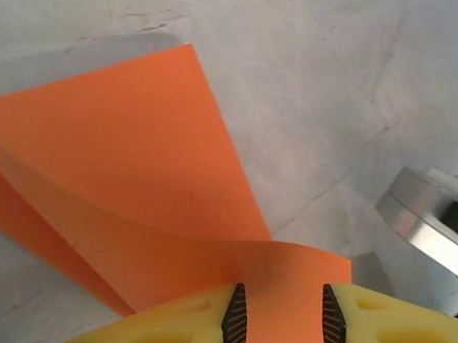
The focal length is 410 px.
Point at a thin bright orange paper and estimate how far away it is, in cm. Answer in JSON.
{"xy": [108, 169], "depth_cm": 10.9}
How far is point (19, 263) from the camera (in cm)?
9.5
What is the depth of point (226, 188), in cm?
13.6
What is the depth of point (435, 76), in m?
0.249
